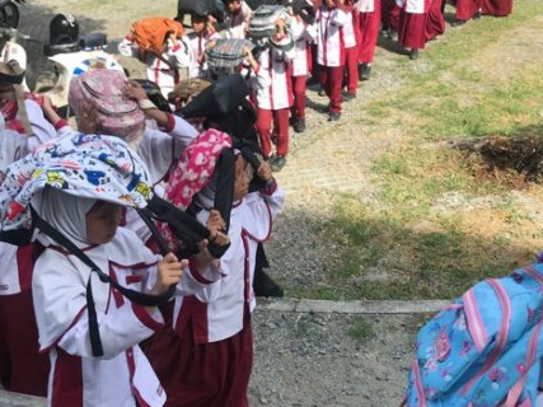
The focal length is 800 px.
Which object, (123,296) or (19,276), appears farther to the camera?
(19,276)

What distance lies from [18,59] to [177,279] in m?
6.18

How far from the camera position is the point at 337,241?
6.07 metres

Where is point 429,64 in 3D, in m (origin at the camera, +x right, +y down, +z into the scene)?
(2.03, -1.79, 10.09)

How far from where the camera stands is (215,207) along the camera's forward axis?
3315 mm

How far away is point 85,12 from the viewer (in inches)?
498

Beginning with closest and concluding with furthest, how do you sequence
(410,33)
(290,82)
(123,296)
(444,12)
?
(123,296)
(290,82)
(410,33)
(444,12)

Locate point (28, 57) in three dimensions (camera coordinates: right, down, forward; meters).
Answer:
(-3.05, -1.84, 10.27)

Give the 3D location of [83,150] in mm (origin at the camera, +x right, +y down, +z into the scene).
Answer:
(-591, -168, 2570)

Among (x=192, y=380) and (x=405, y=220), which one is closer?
(x=192, y=380)

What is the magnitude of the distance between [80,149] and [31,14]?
1090 cm

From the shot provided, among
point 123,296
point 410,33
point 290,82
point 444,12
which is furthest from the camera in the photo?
point 444,12

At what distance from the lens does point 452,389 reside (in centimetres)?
189

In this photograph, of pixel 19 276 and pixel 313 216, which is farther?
pixel 313 216

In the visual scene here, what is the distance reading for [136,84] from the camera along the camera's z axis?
4110mm

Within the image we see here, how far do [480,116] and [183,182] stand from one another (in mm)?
5608

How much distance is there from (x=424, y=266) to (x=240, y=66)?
7.19 ft

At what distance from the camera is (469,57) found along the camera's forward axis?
1027 centimetres

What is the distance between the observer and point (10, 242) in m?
2.71

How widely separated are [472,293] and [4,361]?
305 cm

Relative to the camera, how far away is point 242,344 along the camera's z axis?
372 cm

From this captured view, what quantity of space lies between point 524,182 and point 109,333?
508 centimetres

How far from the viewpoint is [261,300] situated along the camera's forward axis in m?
5.14
